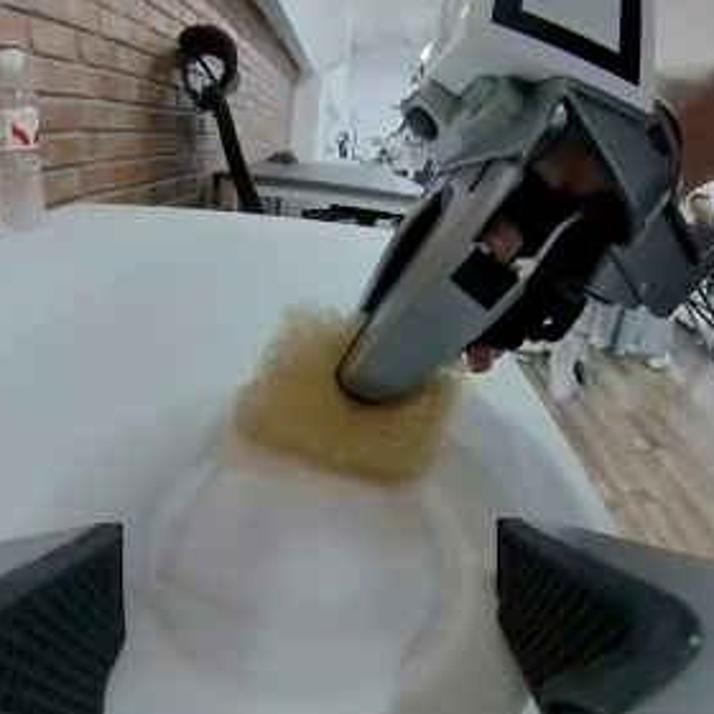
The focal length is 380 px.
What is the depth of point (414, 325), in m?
0.13
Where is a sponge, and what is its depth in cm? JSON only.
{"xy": [294, 409], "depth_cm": 15.3}
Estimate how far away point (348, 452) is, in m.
0.15
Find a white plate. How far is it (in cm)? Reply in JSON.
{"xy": [314, 671], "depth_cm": 8.2}
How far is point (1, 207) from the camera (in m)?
0.40
